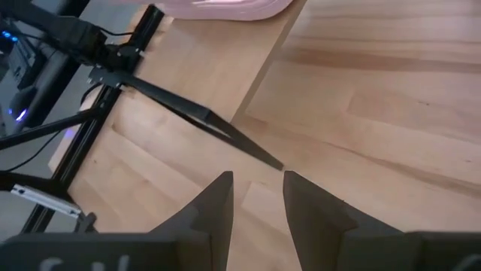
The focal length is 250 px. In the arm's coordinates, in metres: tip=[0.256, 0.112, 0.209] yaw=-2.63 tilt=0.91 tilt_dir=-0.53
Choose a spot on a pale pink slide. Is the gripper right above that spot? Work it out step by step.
Pale pink slide: at (233, 12)
Where the gripper would land: (354, 216)
Gap right in the picture ~ -0.065 m
Gap up in the picture ~ 0.209 m
Picture right, in the arm's axes = (cos(yaw), sin(yaw)) = (cos(-2.63), sin(-2.63)) = (-0.872, -0.490)
Picture up, in the arm's axes = (-sin(yaw), cos(yaw)) = (0.490, -0.872)
Move = gap right * picture right + gap up * picture up = -0.065 * (-0.872, -0.490) + 0.209 * (0.490, -0.872) = (0.159, -0.150) m
Goal = tip + move = (0.256, 0.112) + (0.159, -0.150) = (0.415, -0.038) m
Length of the move = sqrt(0.159**2 + (-0.150)**2) = 0.219 m
Lined up (within 0.02 m)? 0.219 >= 0.02, so no
